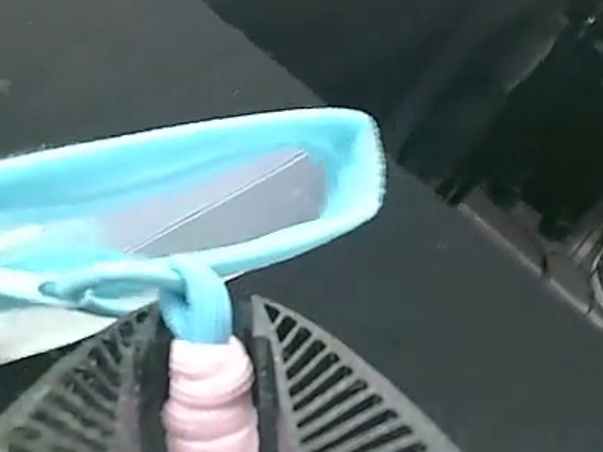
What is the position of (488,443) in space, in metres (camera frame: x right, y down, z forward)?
(0.097, 0.112, 0.370)

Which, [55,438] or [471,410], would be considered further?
[471,410]

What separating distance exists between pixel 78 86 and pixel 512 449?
0.33m

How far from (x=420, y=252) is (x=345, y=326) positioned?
3.41 inches

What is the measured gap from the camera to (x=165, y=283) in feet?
0.43

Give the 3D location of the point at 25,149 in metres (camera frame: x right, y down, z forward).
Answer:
(-0.153, -0.042, 0.384)

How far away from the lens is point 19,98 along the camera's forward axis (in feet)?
1.33

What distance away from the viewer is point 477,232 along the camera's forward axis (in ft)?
1.55

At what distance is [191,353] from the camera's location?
0.12m

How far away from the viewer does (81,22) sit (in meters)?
0.47

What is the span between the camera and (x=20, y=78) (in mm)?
417

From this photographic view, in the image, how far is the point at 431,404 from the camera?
0.37m

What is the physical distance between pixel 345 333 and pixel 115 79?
21.9 cm

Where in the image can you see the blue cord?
(90, 281)

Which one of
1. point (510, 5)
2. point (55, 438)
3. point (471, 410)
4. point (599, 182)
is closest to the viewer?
point (55, 438)

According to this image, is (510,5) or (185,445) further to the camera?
(510,5)

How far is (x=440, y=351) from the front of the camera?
39.7cm

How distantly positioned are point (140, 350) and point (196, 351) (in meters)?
0.01
